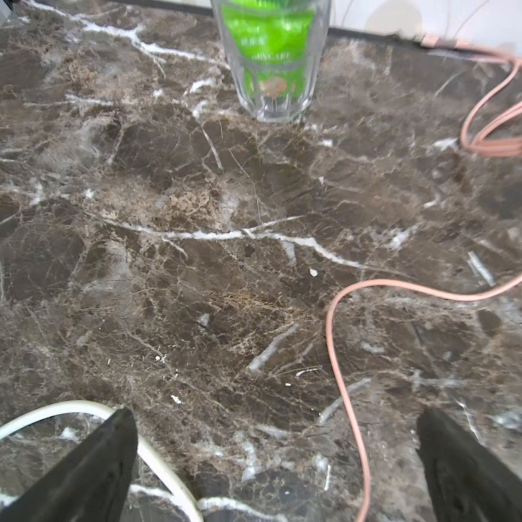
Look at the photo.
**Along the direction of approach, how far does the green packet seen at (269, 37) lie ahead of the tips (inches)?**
6.5

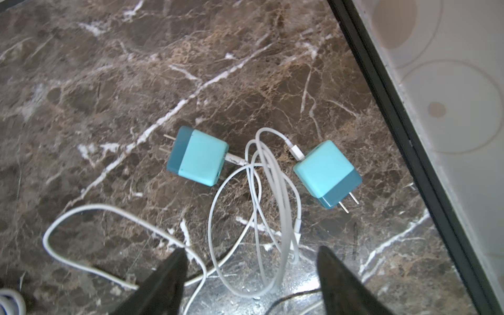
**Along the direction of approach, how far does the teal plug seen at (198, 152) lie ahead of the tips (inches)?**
3.1

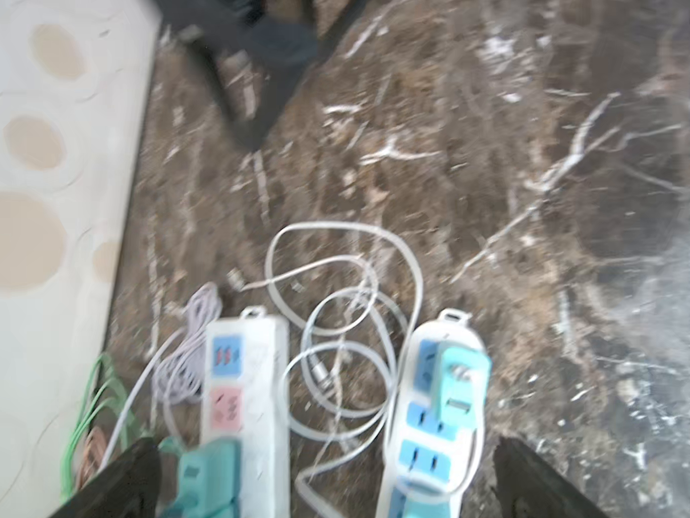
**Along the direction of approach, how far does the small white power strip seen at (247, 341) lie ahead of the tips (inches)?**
7.1

